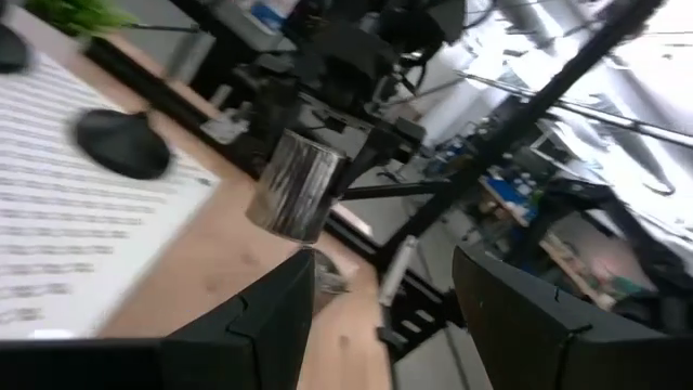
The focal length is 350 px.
The approach depth from the fingertips to the large white perforated board at pixel 90,221 is about 8 centimetres.
The side offset from the fingertips to the large white perforated board at pixel 90,221 works out to 15 centimetres to the left.
